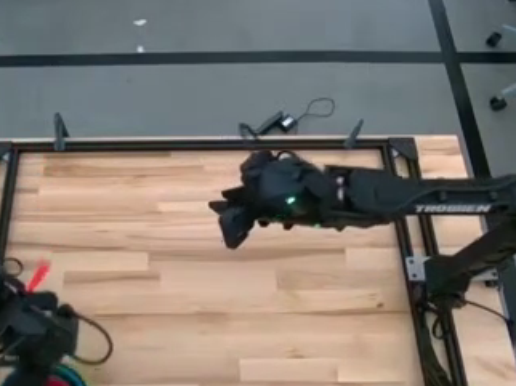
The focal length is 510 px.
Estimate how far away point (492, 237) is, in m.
0.778
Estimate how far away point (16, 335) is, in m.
0.676
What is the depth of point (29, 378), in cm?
74.8
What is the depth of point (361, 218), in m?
0.667
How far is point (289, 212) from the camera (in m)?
0.730
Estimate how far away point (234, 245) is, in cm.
74.1
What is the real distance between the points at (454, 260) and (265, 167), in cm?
39.9
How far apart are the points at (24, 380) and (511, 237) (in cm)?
73.2
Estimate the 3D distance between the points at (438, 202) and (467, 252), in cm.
24.4
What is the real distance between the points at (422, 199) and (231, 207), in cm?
25.5
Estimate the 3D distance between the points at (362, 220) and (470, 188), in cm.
14.2
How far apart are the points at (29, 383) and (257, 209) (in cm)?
42.1
